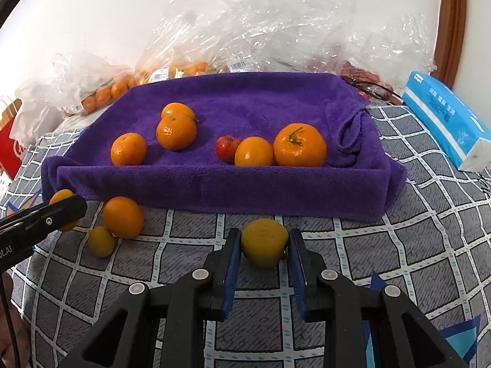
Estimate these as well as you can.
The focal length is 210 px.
(1) If you stood in front of the camera, facing it, which way, left or right, would you turn your head to look straight at the small yellow fruit seen at (101, 241)?
Solution: Right.
(2) Rotate this picture by 180°. Which side is the small red fruit seen at (227, 147) on relative to the small yellow fruit seen at (101, 241), right or left?
Solution: Left.
(3) If this scene were split into depth-ordered layers for compositing, would the layer for the yellowish orange seen at (264, 242) sit below the layer for the small red fruit seen at (227, 147)?
Solution: No.
